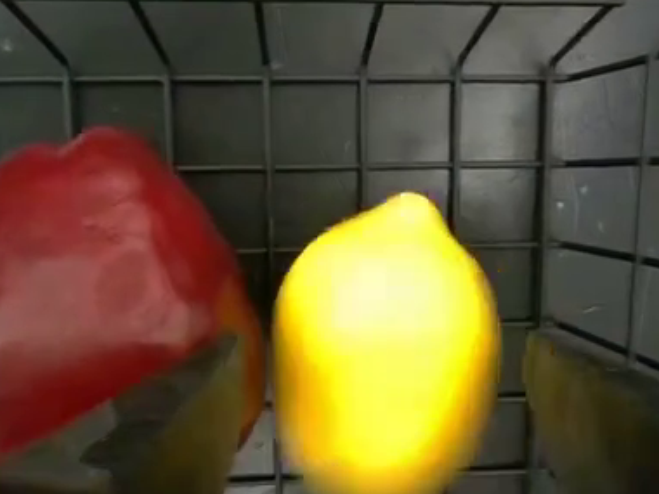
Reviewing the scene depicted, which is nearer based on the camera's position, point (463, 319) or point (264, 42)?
point (463, 319)

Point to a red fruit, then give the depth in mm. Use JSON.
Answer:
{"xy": [65, 312], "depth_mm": 103}

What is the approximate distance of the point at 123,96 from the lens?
6.57 inches

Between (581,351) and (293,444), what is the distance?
6.1 cm

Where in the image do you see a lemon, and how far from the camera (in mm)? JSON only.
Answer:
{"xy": [384, 356], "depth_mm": 107}

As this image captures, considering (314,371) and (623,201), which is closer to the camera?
(314,371)

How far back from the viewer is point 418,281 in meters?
0.11

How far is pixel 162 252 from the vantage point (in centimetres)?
11.1

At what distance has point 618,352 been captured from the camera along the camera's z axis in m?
0.18

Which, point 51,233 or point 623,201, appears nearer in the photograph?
point 51,233

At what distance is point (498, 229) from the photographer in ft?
0.58

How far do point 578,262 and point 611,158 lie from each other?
0.113 feet

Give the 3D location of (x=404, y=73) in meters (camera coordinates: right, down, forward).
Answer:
(0.023, -0.052, 0.170)

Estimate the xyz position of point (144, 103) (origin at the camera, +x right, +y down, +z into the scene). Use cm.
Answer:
(-5.5, -4.3, 16.7)

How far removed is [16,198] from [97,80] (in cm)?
6.6

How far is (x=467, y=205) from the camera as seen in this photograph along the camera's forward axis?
17.7 cm

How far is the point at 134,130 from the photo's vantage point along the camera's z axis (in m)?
0.17

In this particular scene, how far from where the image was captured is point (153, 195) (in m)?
0.12

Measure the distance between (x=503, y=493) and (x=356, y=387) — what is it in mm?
115
